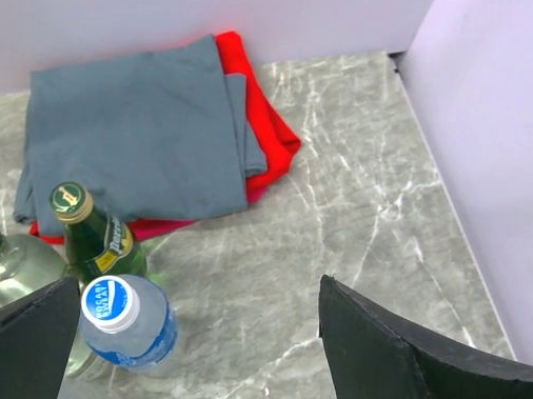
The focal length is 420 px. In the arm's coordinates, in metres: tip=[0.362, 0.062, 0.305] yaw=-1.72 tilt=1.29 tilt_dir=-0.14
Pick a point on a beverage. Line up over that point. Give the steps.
Beverage: at (101, 246)
Spot straight below the gripper: (214, 372)
Error right in the picture ≈ -0.088 m
Error up in the picture ≈ 0.083 m
Picture right, in the arm's axes = (cos(yaw), sin(yaw)) = (cos(-1.72), sin(-1.72)) = (-0.149, -0.989)
Picture up, in the arm's axes = (-sin(yaw), cos(yaw)) = (0.989, -0.149)
Move = error right × picture right + error up × picture up = -0.088 × (-0.149, -0.989) + 0.083 × (0.989, -0.149) = (0.095, 0.075) m
Goal = tip + move = (0.362, 0.062) + (0.095, 0.075) = (0.457, 0.137) m
Distance to move = √(0.095² + 0.075²) = 0.121 m
Lined up already (within 0.02 m)? 0.121 ≥ 0.02, so no
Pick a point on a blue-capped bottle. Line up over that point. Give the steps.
Blue-capped bottle: at (126, 320)
Spot straight below the gripper: (214, 372)
Error right in the picture ≈ -0.047 m
Error up in the picture ≈ 0.009 m
Picture right, in the arm's axes = (cos(yaw), sin(yaw)) = (cos(-1.72), sin(-1.72)) = (-0.149, -0.989)
Picture up, in the arm's axes = (-sin(yaw), cos(yaw)) = (0.989, -0.149)
Move = error right × picture right + error up × picture up = -0.047 × (-0.149, -0.989) + 0.009 × (0.989, -0.149) = (0.016, 0.045) m
Goal = tip + move = (0.362, 0.062) + (0.016, 0.045) = (0.378, 0.107) m
Distance to move = √(0.016² + 0.045²) = 0.048 m
Lined up already (within 0.02 m)? 0.048 ≥ 0.02, so no
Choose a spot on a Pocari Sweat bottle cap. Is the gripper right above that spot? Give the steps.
Pocari Sweat bottle cap: at (111, 304)
Spot straight below the gripper: (214, 372)
Error right in the picture ≈ -0.055 m
Error up in the picture ≈ 0.016 m
Picture right, in the arm's axes = (cos(yaw), sin(yaw)) = (cos(-1.72), sin(-1.72)) = (-0.149, -0.989)
Picture up, in the arm's axes = (-sin(yaw), cos(yaw)) = (0.989, -0.149)
Move = error right × picture right + error up × picture up = -0.055 × (-0.149, -0.989) + 0.016 × (0.989, -0.149) = (0.024, 0.052) m
Goal = tip + move = (0.362, 0.062) + (0.024, 0.052) = (0.386, 0.114) m
Distance to move = √(0.024² + 0.052²) = 0.057 m
Lined up (within 0.02 m)? 0.057 ≥ 0.02, so no
